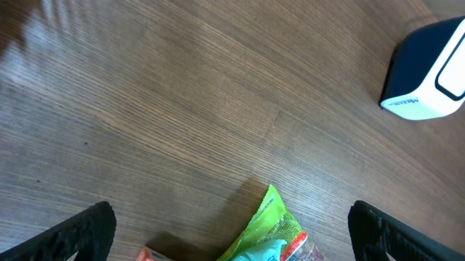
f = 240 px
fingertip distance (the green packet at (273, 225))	189 mm
